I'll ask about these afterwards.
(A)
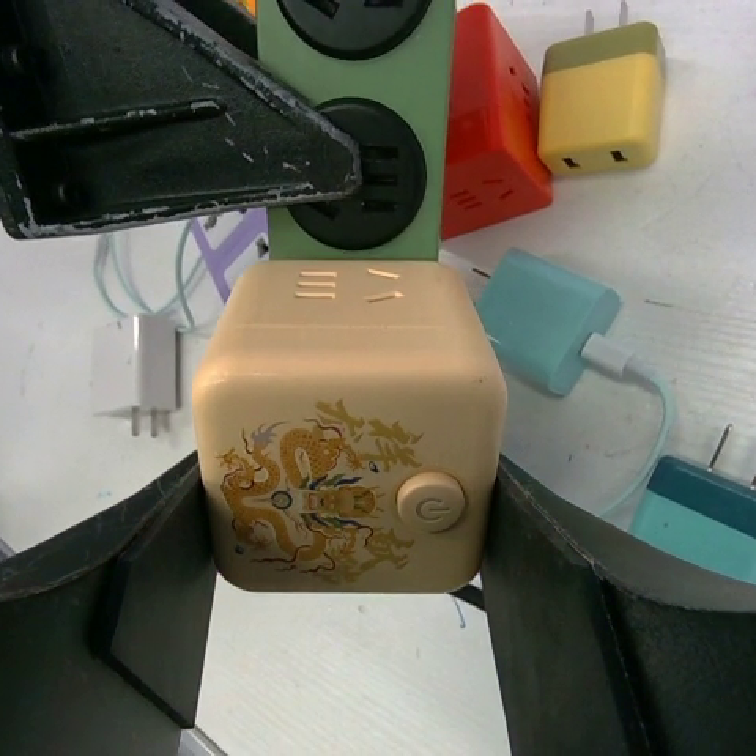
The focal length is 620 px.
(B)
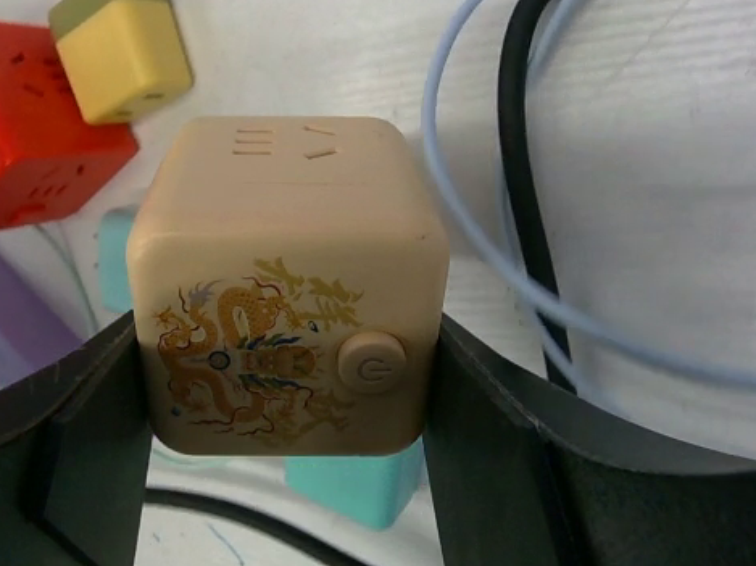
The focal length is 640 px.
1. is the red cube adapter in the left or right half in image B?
left
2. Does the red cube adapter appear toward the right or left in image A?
right
